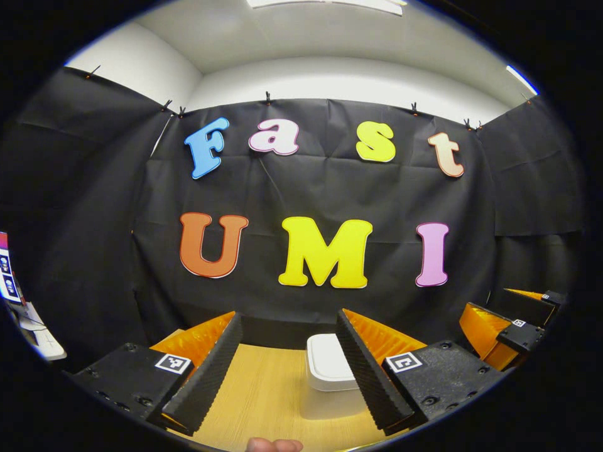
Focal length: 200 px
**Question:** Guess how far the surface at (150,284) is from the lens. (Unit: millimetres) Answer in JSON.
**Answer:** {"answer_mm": 680}

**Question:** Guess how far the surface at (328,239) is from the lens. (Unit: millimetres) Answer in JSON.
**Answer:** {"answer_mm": 755}

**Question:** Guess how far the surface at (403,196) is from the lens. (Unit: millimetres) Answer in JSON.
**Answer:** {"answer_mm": 748}

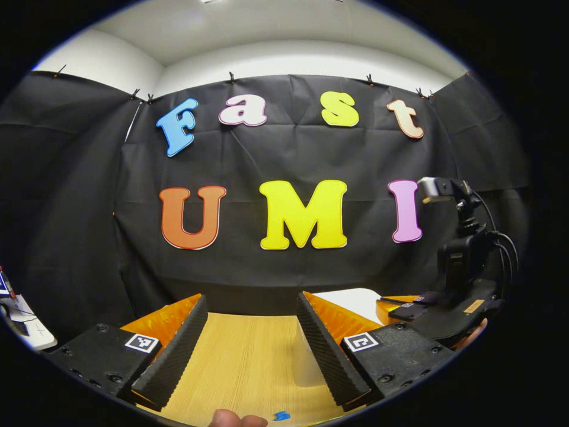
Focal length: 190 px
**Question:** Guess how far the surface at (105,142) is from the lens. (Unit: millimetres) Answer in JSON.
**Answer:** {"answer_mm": 561}

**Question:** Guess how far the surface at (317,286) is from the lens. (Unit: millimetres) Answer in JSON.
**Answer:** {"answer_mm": 720}

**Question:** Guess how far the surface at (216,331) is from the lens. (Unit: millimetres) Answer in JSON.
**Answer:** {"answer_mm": 488}

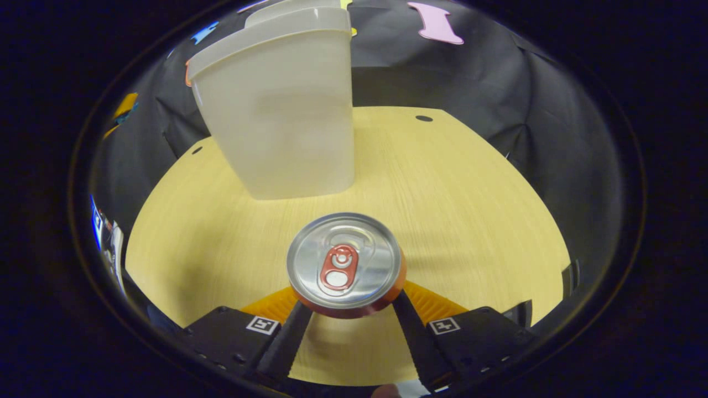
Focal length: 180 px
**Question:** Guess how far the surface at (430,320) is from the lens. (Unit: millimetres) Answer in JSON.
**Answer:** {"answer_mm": 69}

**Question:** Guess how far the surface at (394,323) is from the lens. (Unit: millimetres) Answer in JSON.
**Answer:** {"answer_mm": 128}

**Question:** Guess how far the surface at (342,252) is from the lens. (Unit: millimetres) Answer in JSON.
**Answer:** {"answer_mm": 92}

